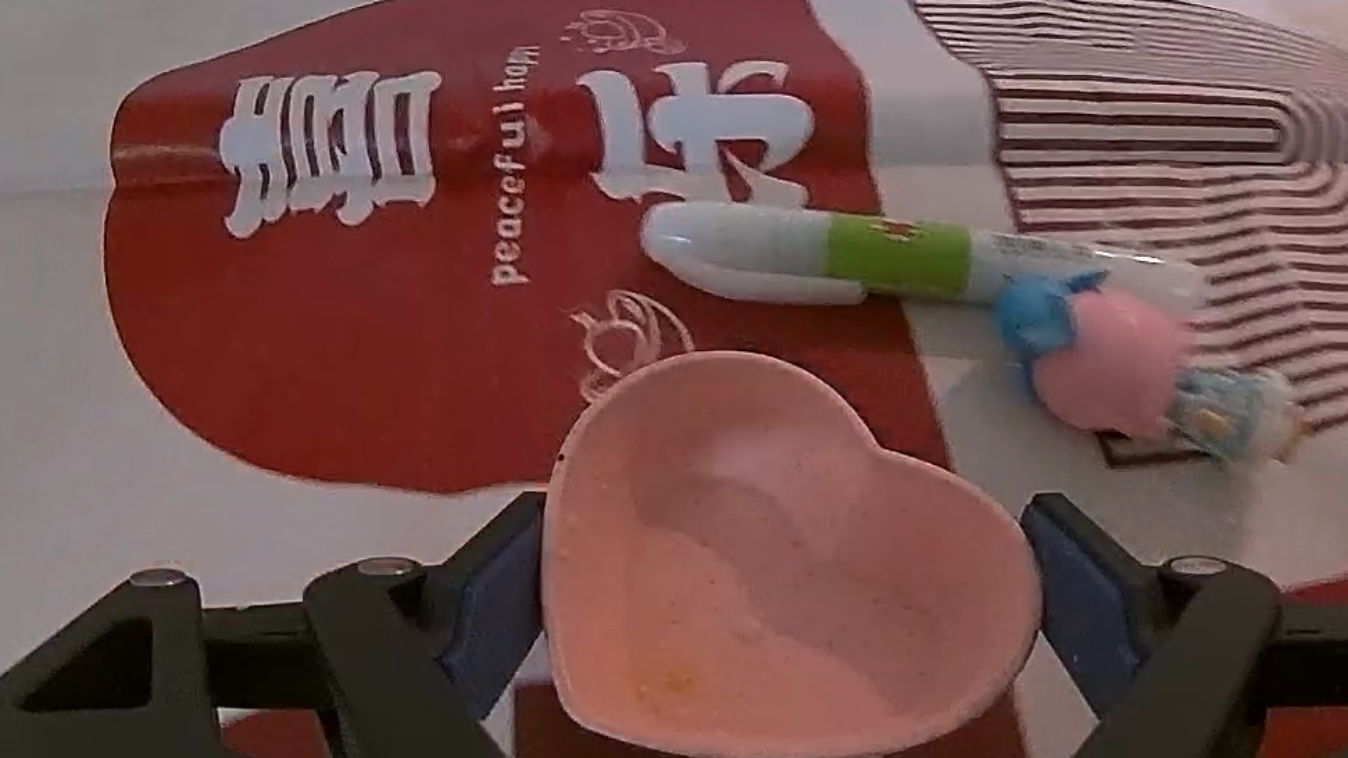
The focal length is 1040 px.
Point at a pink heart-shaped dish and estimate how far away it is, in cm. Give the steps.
Position in the image: (760, 583)
Edges: (543, 556), (1030, 556)
Span in pixels = 1030 - 543 = 487 px
True span: about 6.4 cm
Depth = focal length * true span / span in pixels = 1040 * 6.4 / 487 = 13.7 cm
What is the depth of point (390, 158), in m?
0.26
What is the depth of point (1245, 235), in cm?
28.2
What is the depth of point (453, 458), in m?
0.20
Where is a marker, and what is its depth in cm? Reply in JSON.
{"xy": [736, 250], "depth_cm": 24.4}
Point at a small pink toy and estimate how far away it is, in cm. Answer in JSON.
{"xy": [1107, 357], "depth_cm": 21.5}
